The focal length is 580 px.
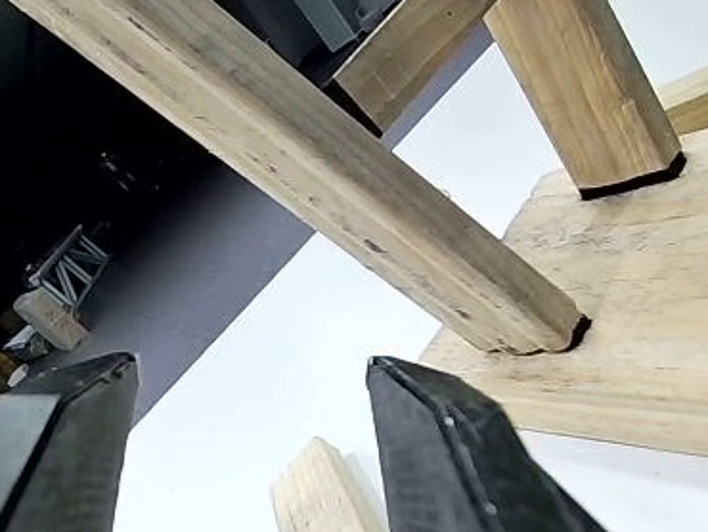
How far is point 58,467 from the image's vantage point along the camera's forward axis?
6.4 centimetres

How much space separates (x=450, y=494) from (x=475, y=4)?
0.204m

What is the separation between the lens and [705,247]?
0.688 ft

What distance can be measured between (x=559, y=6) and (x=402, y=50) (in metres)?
0.073

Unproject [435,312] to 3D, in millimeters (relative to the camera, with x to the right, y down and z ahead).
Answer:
(29, 17, 215)

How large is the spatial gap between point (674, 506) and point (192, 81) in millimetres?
175

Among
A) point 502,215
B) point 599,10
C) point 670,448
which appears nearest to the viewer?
point 670,448

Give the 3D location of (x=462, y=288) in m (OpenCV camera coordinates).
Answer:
(0.034, 0.008, 0.195)

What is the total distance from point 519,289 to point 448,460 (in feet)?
0.454

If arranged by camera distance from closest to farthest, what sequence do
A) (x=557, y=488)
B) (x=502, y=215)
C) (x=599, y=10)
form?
1. (x=557, y=488)
2. (x=599, y=10)
3. (x=502, y=215)

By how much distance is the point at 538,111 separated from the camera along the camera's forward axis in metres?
0.269

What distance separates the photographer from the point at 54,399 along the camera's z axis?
0.231ft

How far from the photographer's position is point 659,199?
9.62 inches

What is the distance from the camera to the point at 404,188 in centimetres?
18.2

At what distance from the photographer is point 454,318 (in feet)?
0.694

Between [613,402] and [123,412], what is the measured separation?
0.488 ft

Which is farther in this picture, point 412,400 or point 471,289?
point 471,289

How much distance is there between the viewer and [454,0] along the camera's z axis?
223mm

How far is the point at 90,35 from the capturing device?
0.155m

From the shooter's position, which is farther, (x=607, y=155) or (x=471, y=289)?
(x=607, y=155)

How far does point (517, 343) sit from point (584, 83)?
0.356 feet

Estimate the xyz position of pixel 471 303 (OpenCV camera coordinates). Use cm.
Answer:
(3.8, 1.3, 20.0)

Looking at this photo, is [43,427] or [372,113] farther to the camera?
[372,113]
